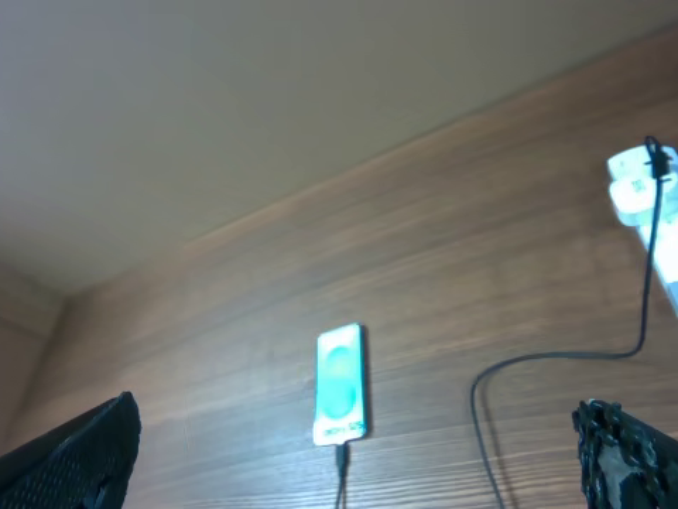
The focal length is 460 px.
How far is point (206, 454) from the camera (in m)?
0.621
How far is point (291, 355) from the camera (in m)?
0.641
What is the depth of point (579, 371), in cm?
44.7
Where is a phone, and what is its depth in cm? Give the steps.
Pixel: (341, 398)
Edge pixels: (340, 328), (340, 443)
Span in pixels = 443 − 328 = 115 px
Actual span ≈ 14.4 cm
Depth = focal length × actual span / span in pixels = 460 × 14.4 / 115 = 57.6 cm
